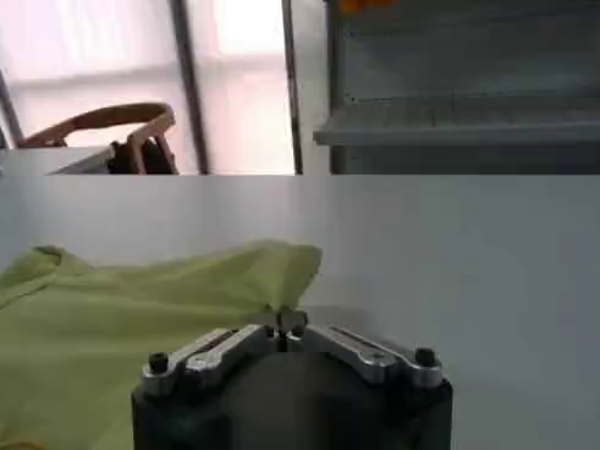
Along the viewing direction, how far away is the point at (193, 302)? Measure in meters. 0.296 m.
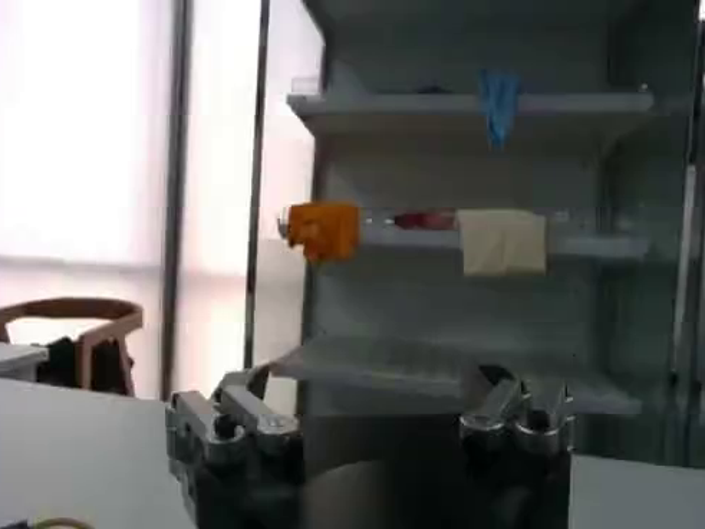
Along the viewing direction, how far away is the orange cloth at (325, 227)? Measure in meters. 1.194 m.
